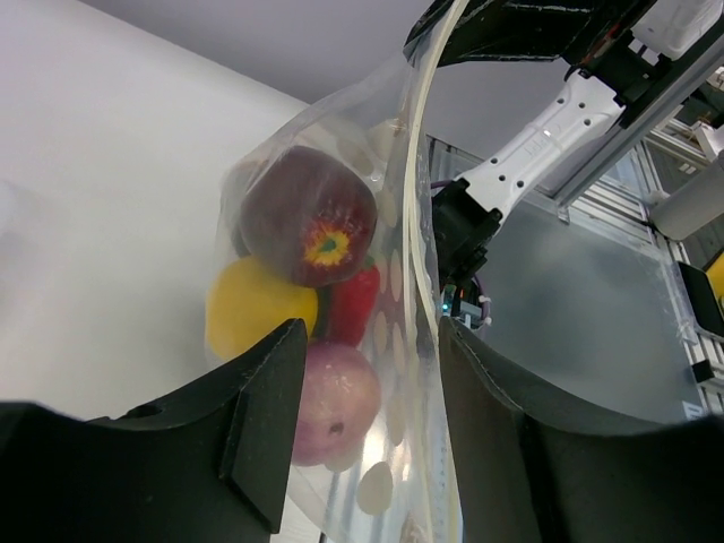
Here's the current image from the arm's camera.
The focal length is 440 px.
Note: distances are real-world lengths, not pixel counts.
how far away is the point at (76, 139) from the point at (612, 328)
approx. 744 millimetres
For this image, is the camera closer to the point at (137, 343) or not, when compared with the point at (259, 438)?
no
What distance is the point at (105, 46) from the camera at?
approx. 582 millimetres
